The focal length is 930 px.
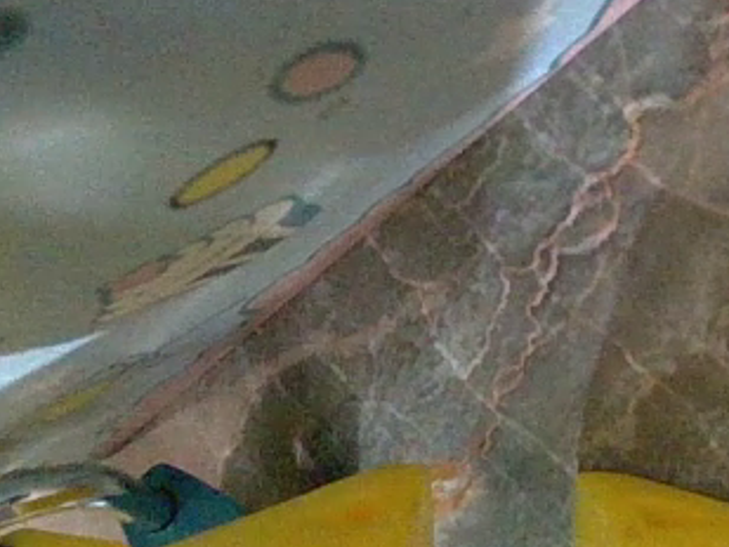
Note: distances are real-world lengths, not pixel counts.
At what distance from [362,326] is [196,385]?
0.045 m

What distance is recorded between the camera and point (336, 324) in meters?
0.112

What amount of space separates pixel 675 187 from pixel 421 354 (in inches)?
1.58

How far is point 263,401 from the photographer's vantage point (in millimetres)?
132

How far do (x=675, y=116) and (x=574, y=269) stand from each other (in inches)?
0.74

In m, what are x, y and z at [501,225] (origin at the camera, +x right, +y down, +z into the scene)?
(0.013, -0.005, 0.086)

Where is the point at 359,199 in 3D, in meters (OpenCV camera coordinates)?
(0.000, -0.007, 0.089)

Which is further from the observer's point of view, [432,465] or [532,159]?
[432,465]

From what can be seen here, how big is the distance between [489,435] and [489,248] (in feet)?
0.072

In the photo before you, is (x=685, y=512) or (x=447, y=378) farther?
(x=447, y=378)

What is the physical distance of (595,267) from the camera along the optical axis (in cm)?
8.0

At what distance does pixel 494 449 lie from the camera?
0.099m

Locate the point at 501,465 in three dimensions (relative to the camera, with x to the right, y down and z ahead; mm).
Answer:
(15, 20, 100)

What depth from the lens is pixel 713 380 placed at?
2.94 inches

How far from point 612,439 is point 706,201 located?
0.090 feet

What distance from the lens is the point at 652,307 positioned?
7.7 cm

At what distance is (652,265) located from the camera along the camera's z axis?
7.5 cm

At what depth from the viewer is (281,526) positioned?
0.081 m

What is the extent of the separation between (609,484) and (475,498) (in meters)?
0.024

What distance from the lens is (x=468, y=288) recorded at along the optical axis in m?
0.093

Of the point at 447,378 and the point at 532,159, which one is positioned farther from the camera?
the point at 447,378
